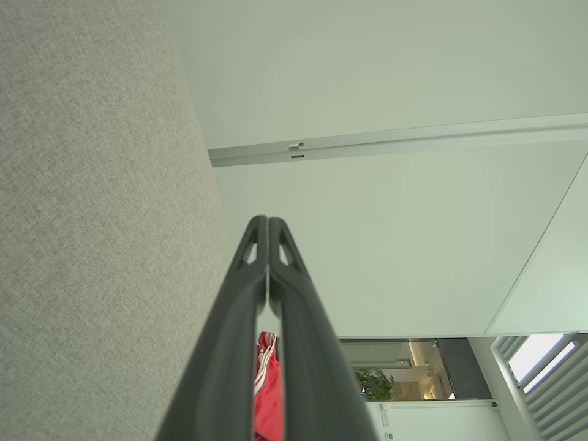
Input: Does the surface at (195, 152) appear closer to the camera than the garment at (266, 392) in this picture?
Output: yes
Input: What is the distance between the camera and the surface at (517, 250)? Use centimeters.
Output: 97.3 cm
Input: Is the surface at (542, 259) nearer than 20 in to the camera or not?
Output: no
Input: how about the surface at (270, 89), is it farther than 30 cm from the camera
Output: yes
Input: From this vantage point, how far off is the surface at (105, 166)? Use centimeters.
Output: 17.3 cm
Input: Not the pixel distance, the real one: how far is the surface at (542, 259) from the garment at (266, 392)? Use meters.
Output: 0.943 m
